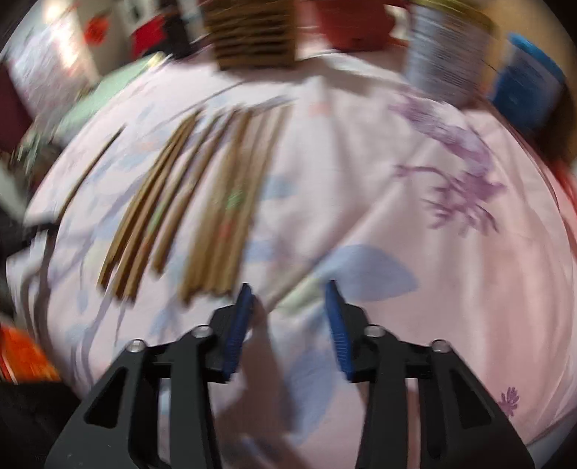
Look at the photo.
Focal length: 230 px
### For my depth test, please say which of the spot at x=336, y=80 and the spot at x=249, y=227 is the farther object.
spot at x=336, y=80

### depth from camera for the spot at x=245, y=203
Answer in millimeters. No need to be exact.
161

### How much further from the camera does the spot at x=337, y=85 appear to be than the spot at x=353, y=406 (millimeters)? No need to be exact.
159

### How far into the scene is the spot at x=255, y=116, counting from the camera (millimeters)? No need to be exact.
219

